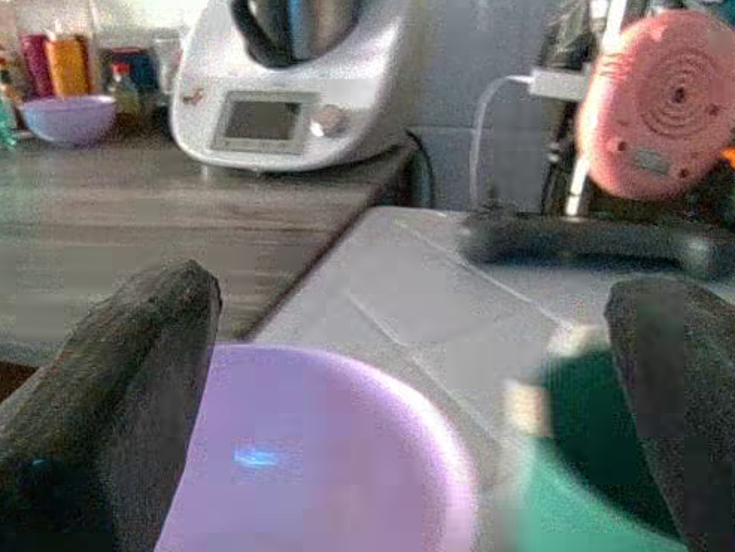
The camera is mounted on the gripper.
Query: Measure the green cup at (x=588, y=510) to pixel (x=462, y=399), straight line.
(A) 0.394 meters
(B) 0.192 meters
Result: B
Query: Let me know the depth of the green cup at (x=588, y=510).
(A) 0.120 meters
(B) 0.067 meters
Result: A
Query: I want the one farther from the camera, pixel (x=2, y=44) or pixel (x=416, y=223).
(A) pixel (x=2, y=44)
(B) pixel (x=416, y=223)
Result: A
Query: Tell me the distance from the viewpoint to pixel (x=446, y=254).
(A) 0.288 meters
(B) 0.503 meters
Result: B
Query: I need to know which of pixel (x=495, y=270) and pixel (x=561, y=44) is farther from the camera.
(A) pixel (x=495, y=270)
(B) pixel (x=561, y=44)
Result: B
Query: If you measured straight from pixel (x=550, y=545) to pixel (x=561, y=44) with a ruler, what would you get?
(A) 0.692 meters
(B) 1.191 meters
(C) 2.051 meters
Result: A
